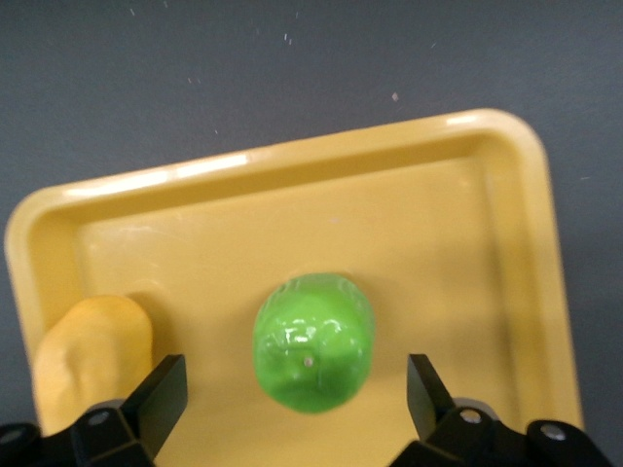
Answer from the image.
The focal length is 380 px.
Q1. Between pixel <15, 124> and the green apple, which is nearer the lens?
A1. the green apple

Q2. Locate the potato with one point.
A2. <92, 355>

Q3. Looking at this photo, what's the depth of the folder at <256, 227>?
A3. can't see any folder

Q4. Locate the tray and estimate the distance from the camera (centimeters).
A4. <458, 224>, 24.3 centimeters

